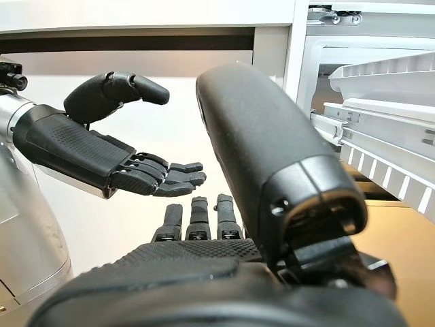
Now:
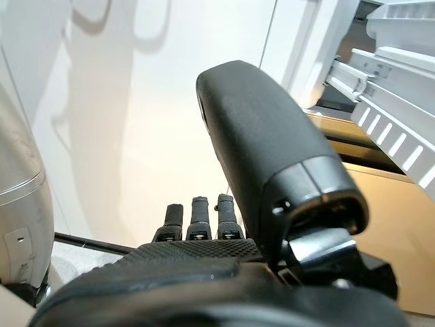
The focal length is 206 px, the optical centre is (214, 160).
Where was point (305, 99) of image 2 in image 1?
hidden
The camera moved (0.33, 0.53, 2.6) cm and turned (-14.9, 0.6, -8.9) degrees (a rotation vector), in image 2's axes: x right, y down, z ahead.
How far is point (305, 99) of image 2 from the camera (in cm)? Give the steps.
Same point in image 1: hidden, so can't triangulate
Depth ≈ 35.3 cm
